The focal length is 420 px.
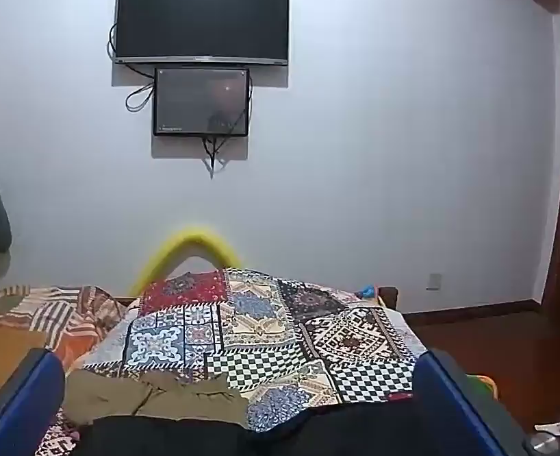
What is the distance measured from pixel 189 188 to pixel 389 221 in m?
0.97

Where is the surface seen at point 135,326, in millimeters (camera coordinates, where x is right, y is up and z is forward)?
(-343, -237, 953)

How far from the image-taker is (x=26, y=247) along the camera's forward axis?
170.3cm

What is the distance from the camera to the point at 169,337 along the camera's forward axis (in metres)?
0.91

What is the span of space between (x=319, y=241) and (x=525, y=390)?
120.5 cm

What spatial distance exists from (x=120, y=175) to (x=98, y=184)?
0.11 metres

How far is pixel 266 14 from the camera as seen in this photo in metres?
1.63

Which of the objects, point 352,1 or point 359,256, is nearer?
point 352,1

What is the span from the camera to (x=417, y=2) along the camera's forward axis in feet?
5.94

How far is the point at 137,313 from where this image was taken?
3.457ft

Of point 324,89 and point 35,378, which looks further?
point 324,89

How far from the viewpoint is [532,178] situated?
7.149 feet

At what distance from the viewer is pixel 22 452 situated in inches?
3.10

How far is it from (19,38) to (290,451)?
191.5cm

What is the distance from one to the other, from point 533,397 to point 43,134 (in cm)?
243.8

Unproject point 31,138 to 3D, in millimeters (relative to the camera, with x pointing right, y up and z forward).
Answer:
(-1090, 402, 1605)

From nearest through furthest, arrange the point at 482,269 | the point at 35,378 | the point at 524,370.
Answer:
1. the point at 35,378
2. the point at 524,370
3. the point at 482,269

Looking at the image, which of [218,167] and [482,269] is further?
[482,269]

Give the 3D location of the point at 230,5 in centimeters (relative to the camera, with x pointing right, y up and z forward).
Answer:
(-19.0, 93.3, 159.3)

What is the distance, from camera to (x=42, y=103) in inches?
62.37

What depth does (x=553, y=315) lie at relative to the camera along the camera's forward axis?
2147 mm

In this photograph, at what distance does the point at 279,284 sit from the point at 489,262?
1627mm

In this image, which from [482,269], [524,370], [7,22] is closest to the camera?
[7,22]
